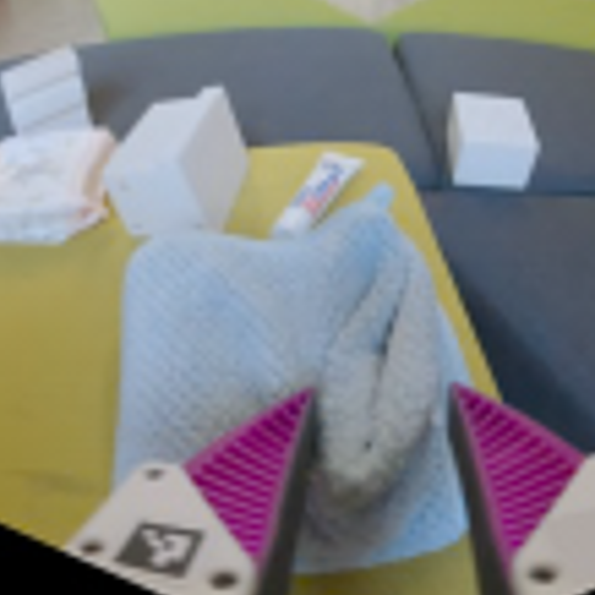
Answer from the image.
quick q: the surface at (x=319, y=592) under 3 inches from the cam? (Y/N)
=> N
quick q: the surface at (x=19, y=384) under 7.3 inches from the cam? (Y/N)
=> N
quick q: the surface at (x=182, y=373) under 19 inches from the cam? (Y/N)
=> Y
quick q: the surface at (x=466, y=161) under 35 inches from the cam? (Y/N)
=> Y
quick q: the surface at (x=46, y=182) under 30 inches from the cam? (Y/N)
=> Y
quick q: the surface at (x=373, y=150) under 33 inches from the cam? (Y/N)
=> Y
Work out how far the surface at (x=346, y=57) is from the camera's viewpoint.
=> 25.4 inches
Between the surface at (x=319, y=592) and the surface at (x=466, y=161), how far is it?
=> 15.4 inches
